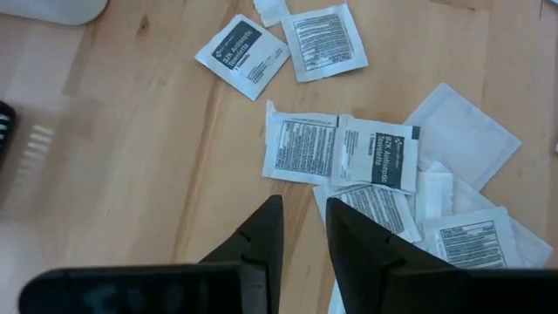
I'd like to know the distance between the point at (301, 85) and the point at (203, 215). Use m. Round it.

0.11 m

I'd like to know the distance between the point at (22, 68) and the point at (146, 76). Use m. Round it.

0.10 m

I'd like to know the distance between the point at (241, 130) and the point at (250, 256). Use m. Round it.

0.15 m

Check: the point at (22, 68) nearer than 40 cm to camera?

Yes

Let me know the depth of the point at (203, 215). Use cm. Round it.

19 cm

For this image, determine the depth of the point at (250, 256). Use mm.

62 mm

